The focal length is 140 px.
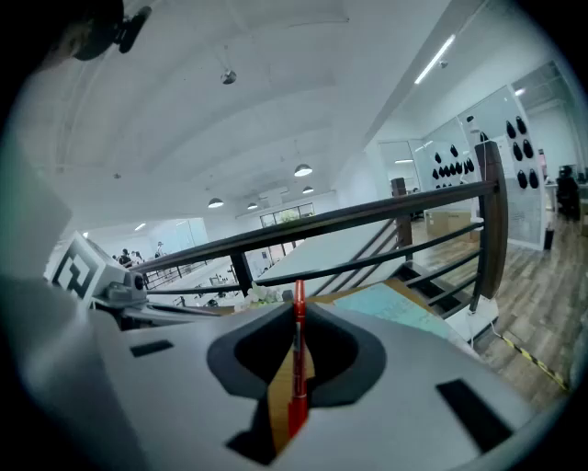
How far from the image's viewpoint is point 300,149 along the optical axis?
3.86 m

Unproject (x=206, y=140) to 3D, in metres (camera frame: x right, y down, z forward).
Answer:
(-2.227, -2.228, 2.570)

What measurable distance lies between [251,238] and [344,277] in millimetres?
1838

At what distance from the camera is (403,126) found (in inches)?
93.77

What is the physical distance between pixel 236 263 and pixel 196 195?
496.3 centimetres

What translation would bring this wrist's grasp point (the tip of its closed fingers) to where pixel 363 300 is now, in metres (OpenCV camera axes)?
(0.187, 0.135, 0.240)

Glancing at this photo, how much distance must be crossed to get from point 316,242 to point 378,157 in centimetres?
244.6

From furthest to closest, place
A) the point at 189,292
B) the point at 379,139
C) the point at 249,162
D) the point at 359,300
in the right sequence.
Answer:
1. the point at 249,162
2. the point at 379,139
3. the point at 189,292
4. the point at 359,300

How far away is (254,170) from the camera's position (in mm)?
4211

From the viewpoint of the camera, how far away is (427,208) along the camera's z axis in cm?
46.5

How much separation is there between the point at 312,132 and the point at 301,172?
124.9 centimetres

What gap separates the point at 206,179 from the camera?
3860 millimetres

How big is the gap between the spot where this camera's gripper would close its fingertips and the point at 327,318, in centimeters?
3.9

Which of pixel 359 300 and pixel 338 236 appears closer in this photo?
pixel 359 300

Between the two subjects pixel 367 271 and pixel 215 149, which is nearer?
pixel 367 271

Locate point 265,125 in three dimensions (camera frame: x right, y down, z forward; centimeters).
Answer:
(-83.6, -270.1, 290.2)

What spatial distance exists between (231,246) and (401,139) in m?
4.14

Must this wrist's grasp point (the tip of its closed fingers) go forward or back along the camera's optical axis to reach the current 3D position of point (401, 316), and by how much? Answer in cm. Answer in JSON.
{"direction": "forward", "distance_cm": 13.5}

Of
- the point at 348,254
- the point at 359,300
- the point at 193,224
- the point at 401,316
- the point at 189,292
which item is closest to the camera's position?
the point at 401,316

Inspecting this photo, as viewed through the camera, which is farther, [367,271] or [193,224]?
[193,224]

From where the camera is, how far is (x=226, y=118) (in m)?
2.27

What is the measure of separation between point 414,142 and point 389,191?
1.66 metres

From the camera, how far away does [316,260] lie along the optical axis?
2.02 m

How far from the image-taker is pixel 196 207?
4.24m

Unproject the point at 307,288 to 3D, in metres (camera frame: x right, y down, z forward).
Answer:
(0.124, 0.854, 2.060)

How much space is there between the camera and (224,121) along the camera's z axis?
234.3cm

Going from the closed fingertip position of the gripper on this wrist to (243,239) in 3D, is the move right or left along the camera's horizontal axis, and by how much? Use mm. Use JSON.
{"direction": "left", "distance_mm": 224}
